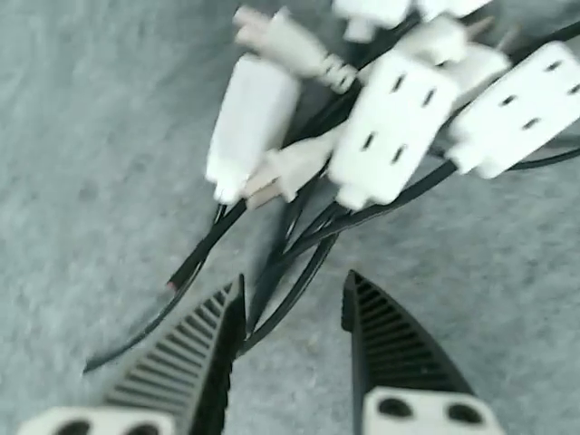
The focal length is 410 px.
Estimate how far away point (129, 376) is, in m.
0.086
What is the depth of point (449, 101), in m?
0.150
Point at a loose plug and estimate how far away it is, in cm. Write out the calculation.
Pixel: (285, 171)
Edge pixels: (280, 149), (311, 179)
Size in pixels = √((311 - 280)² + (179 - 149)²) = 43 px
Actual size ≈ 1.9 cm
Distance from the camera = focal length · actual size / size in pixels = 410 · 1.9 / 43 = 18.1 cm
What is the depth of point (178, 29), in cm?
17.2
